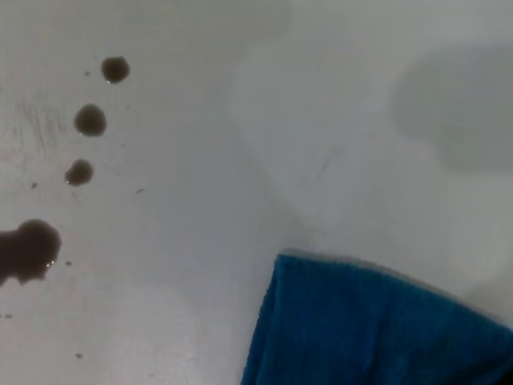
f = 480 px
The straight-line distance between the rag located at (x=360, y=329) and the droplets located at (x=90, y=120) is 14.7 centimeters.
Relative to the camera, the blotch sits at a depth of 21.1 centimeters.
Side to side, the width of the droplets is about 1.5 centimeters.
